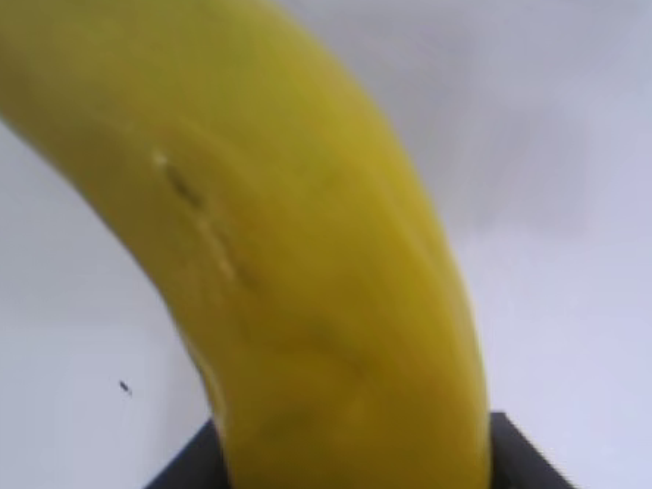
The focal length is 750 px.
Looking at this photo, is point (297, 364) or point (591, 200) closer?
point (297, 364)

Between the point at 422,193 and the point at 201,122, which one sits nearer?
the point at 201,122

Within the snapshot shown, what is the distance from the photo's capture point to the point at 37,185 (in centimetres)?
15.1

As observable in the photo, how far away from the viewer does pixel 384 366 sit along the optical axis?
8.5 centimetres

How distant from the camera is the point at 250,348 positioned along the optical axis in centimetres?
8.6

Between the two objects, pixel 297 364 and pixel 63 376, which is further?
pixel 63 376

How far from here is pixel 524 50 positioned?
0.144 meters

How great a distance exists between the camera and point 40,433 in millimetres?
162

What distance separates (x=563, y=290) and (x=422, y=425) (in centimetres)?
7.8

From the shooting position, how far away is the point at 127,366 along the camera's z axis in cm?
15.9

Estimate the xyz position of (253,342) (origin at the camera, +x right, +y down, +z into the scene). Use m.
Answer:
(-0.008, 0.011, 0.086)

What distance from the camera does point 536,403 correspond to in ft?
0.522

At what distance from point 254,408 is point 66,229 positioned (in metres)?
0.081

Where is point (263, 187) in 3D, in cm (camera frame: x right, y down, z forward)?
(-0.7, -0.6, 8.4)

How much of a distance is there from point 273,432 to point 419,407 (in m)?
0.017

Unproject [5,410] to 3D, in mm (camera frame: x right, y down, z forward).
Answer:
(-67, 35, 161)

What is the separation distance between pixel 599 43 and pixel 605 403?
0.245 ft

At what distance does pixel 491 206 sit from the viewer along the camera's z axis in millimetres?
151

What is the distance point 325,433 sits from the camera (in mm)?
86

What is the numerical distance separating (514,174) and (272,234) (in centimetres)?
8.0

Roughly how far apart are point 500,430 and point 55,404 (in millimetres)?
97
